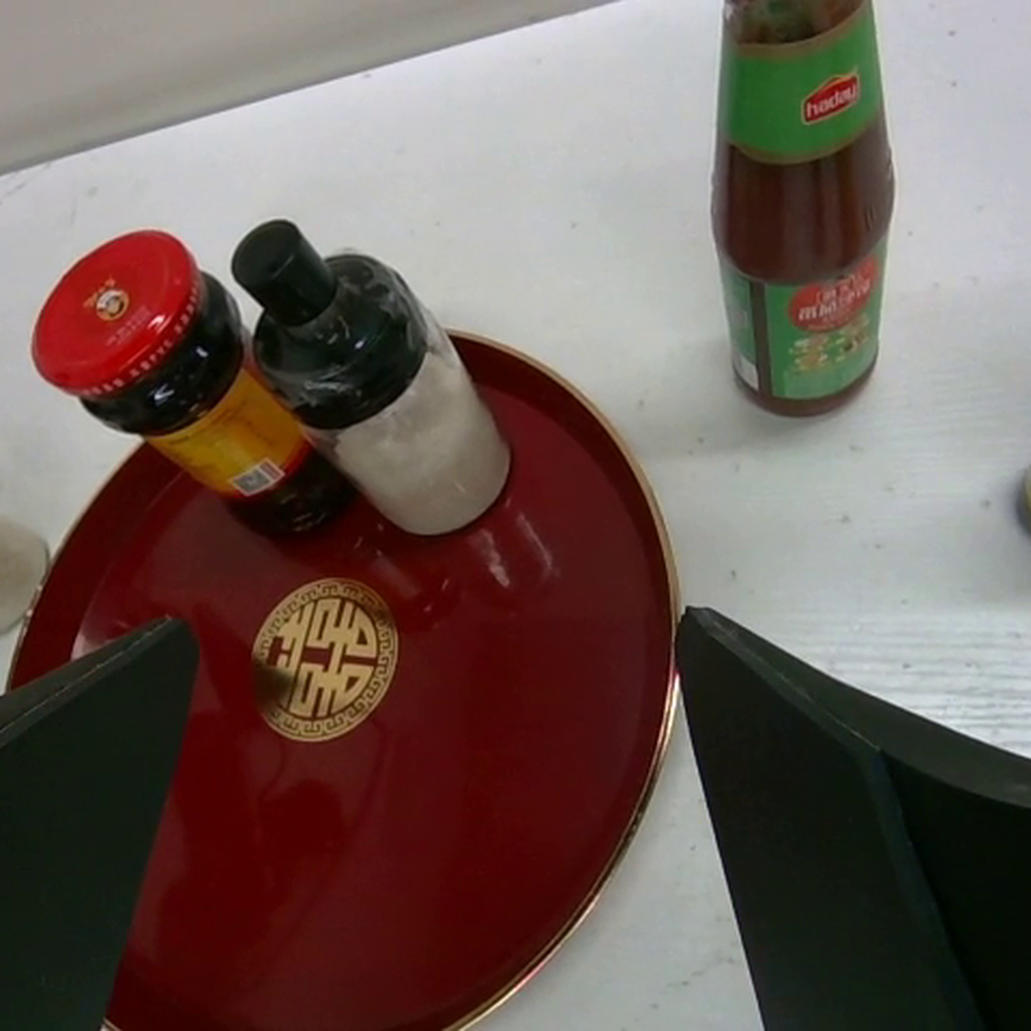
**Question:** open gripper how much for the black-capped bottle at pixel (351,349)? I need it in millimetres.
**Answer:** 57 mm

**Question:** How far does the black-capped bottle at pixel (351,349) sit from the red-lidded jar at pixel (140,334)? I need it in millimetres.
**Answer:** 68 mm

